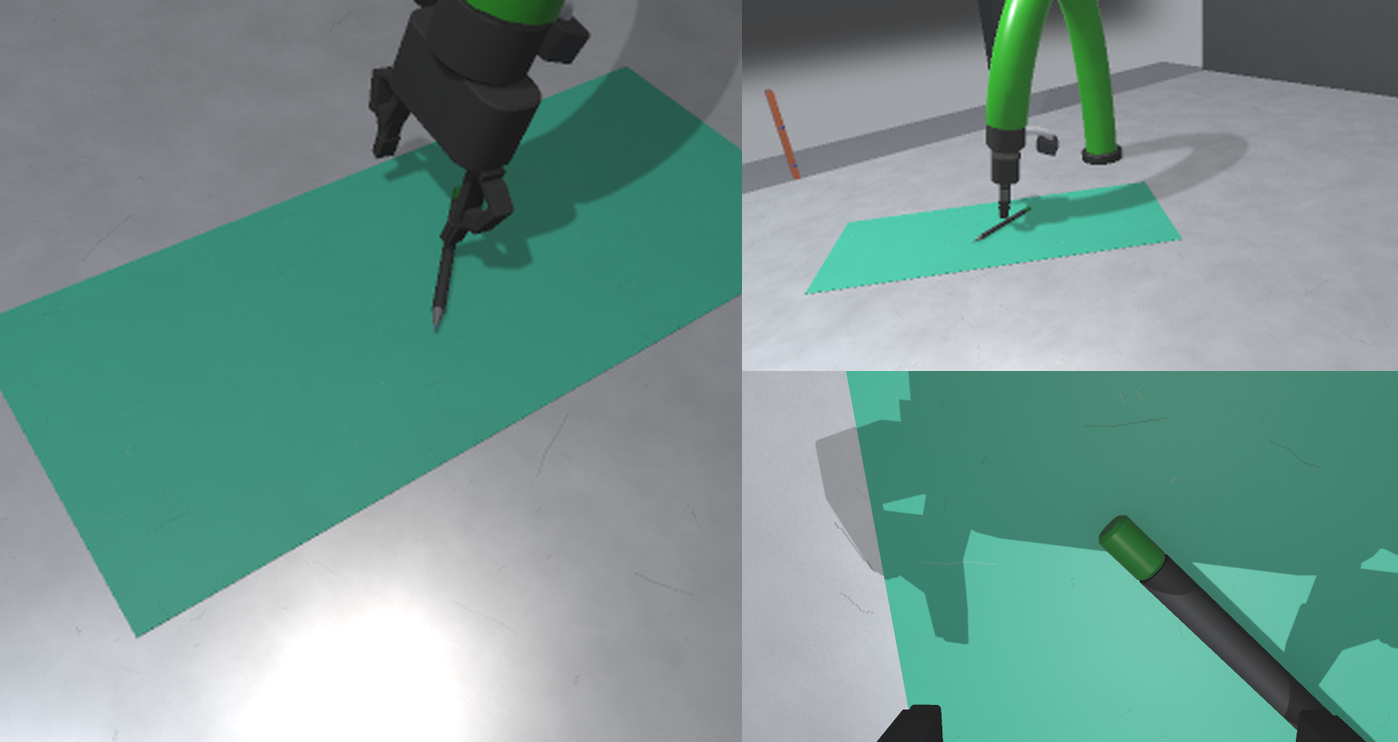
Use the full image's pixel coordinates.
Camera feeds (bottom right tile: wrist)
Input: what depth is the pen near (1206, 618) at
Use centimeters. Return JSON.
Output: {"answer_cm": 11.4}
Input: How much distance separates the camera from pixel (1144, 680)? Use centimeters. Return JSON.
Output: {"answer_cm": 13.4}
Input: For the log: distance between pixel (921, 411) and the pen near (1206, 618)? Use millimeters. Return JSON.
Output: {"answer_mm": 77}
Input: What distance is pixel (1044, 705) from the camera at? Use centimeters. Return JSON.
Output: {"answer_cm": 14.2}
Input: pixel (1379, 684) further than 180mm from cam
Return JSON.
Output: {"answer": false}
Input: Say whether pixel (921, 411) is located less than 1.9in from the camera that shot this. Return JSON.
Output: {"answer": false}
